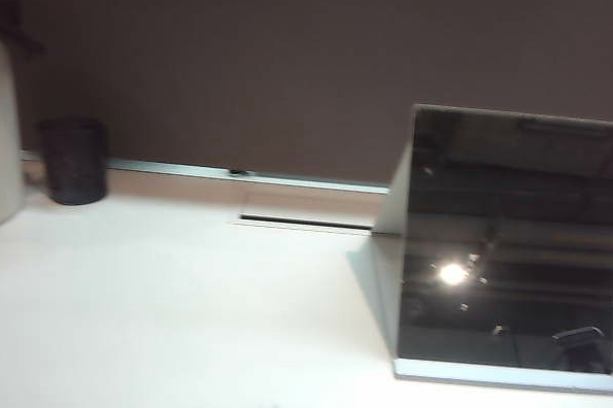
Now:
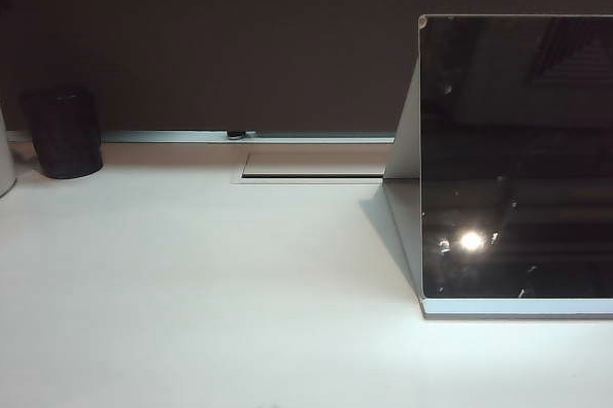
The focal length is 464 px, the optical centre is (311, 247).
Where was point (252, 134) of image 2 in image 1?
[252, 173]
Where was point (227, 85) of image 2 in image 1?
[232, 127]
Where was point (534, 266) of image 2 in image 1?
[497, 335]
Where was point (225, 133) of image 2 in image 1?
[225, 170]
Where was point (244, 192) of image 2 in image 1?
[241, 233]
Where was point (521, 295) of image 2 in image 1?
[484, 361]
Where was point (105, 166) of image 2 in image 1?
[110, 194]
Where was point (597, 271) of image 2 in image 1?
[553, 344]
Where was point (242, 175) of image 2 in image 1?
[240, 216]
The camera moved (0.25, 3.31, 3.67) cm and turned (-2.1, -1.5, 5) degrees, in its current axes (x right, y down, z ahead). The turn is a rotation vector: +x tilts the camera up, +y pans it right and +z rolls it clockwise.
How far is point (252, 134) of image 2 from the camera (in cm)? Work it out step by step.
Match in image 1: (252, 173)
Lens distortion: small
Without the rotation = (252, 173) rotated by (2.1, 1.5, -5) degrees = (257, 161)
Parallax in y = 161 - 134 = 27 px
Pixels from centre = 161 - 247 = -86 px
Depth = (focal length * move down - pixels from centre * move ahead) / parallax = (464 * 3.31 - (-86) * 3.67) / 27 = (1535.84 - (-315.62)) / 27 = 1851.46 / 27 = 68.6 cm
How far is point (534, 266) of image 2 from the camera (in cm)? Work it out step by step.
Match in image 1: (497, 335)
Lens distortion: small
Without the rotation = (497, 335) rotated by (2.1, 1.5, -5) degrees = (516, 301)
Parallax in y = 301 - 266 = 35 px
Pixels from centre = 301 - 247 = 54 px
Depth = (focal length * move down - pixels from centre * move ahead) / parallax = (464 * 3.31 - 54 * 3.67) / 35 = (1535.84 - 198.18) / 35 = 1337.66 / 35 = 38.2 cm
